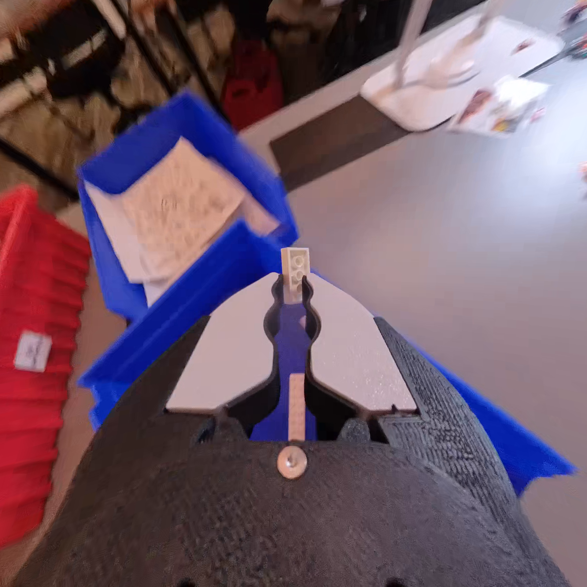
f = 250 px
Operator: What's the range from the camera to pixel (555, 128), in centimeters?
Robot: Roughly 29.6 centimeters from the viewpoint.
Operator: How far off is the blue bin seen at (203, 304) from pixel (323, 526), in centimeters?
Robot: Looks like 25.3 centimeters.
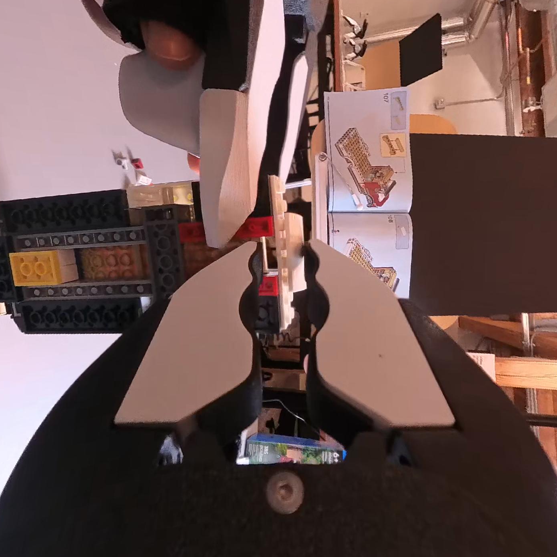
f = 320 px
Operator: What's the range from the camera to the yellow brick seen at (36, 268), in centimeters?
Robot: Roughly 15.0 centimeters from the viewpoint.
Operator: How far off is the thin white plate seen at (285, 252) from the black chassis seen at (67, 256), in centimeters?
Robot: Looks like 10.4 centimeters.
